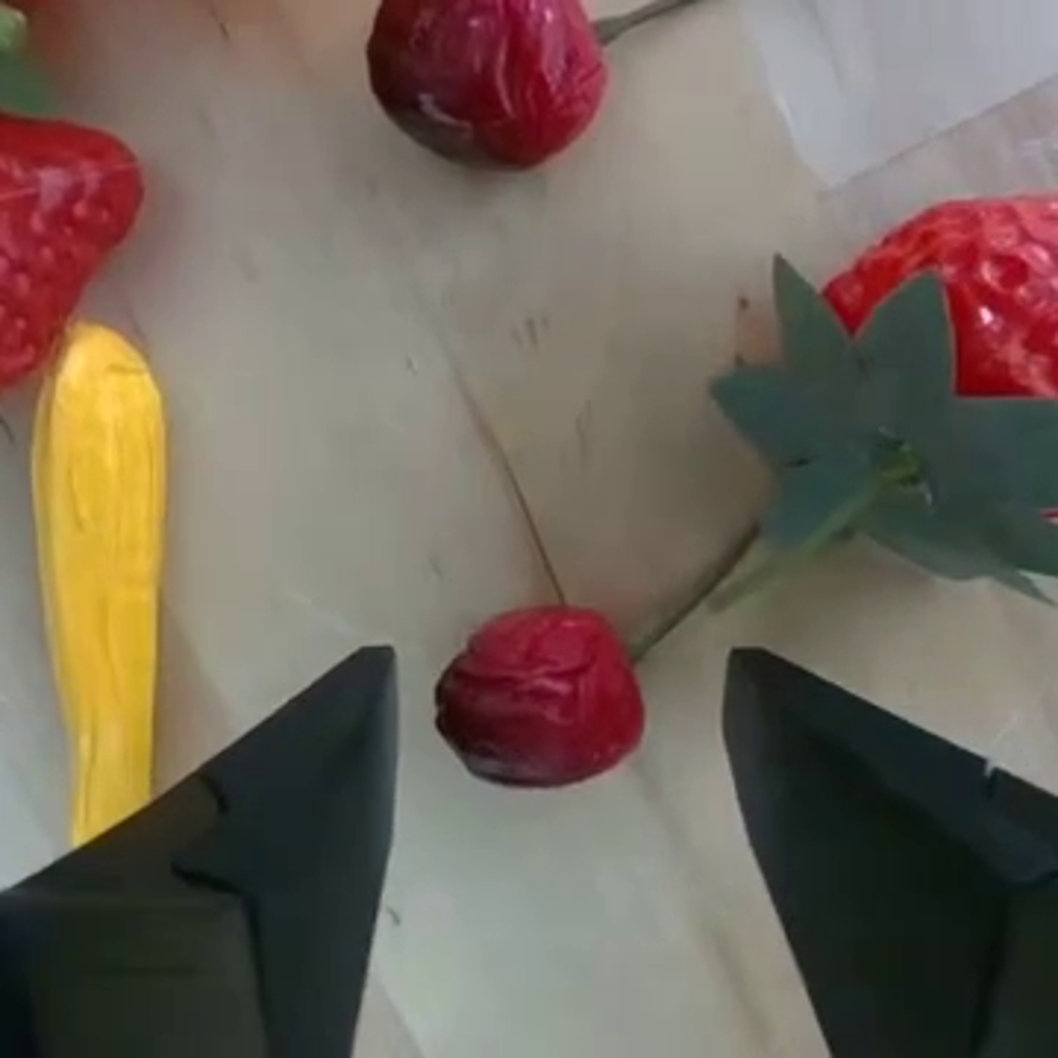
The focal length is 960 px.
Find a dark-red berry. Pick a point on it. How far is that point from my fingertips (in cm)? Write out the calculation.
Where the fingertips would meet: at (589, 690), depth ≈ 10.9 cm
Dark-red berry: at (536, 706), depth ≈ 9.8 cm
Forward = object depth - fingertip depth = 9.8 - 10.9 = -1.1 cm
Right of the fingertips ≈ -0.6 cm
Down from the fingertips ≈ 0.0 cm
Total distance = sqrt(forward^2 + right^2 + down^2) = sqrt((-1.1)^2 + (-0.6)^2 + 0.0^2) = 1.3 cm
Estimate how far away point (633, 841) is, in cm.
12.0
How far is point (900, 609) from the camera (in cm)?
11.2
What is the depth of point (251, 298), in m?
0.112
